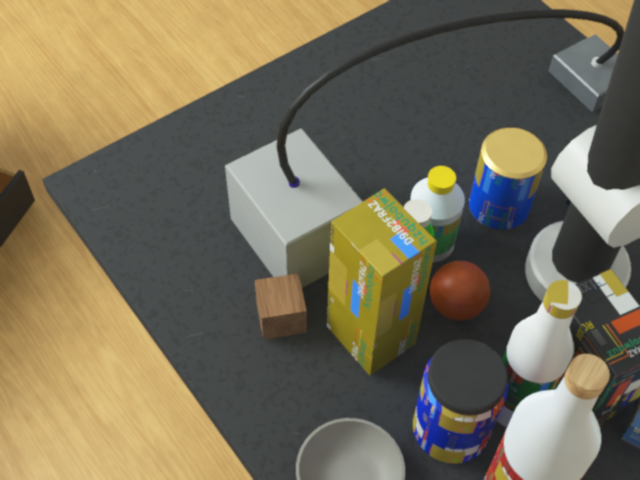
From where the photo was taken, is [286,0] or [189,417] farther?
[286,0]

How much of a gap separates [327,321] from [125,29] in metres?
1.56

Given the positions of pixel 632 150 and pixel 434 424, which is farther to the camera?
pixel 434 424

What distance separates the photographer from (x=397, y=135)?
1.24 meters

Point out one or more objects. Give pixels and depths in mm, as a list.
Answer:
- cube (280, 306): 1038 mm
- bottle (540, 347): 884 mm

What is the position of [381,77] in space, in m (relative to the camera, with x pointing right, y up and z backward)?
(0.083, 0.220, -1.295)

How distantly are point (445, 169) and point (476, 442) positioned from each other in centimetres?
29.6

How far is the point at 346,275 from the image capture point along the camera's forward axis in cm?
94.8

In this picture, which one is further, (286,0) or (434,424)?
(286,0)

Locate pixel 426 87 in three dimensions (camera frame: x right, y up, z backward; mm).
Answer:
(143, 205, -1286)

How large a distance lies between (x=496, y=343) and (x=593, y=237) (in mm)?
163

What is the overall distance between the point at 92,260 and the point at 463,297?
117.8cm

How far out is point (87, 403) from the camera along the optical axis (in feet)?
6.06

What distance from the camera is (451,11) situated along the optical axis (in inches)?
53.86

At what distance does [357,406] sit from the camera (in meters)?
1.03

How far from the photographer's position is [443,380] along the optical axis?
899 millimetres

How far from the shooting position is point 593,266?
3.427ft

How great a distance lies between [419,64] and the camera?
51.54 inches
